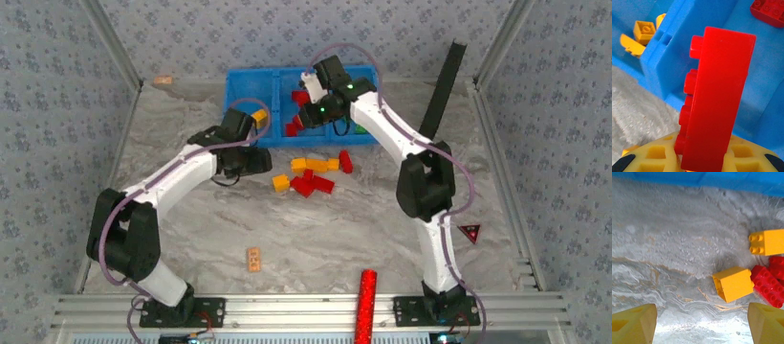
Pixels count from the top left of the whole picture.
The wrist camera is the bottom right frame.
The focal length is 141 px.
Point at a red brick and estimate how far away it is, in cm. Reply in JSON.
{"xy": [769, 286], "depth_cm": 19.6}
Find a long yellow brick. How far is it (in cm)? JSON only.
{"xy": [780, 241], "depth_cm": 18.0}
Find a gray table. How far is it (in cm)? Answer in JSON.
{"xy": [637, 243], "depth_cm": 17.1}
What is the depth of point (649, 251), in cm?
17.5
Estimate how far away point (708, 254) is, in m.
0.19
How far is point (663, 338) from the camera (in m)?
0.19
